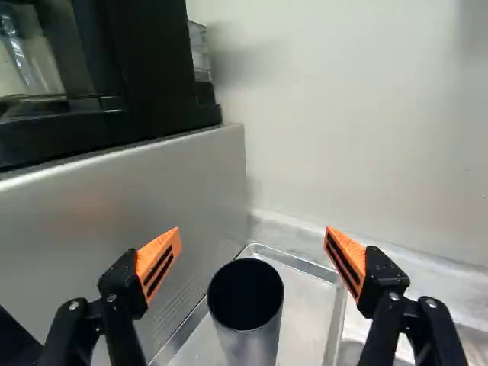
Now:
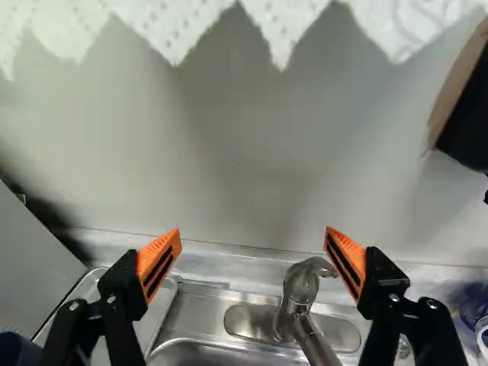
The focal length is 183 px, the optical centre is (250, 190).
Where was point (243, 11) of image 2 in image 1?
out of view
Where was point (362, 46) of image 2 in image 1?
out of view
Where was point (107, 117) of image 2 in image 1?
[359, 95]
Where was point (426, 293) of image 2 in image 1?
out of view
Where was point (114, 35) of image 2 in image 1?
[418, 22]
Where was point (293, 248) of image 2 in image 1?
out of view
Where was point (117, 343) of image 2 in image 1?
on the gripper
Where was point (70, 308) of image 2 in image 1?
on the gripper
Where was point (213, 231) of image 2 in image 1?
[404, 228]
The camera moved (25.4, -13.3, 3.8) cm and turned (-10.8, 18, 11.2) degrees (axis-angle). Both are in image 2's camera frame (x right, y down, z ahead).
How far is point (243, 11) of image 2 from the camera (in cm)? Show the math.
In image 1: out of view, so can't triangulate
Depth by eye ≈ 17.4 cm
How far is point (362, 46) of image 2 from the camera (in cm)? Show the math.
In image 1: out of view, so can't triangulate
Depth by eye ≈ 17.7 cm
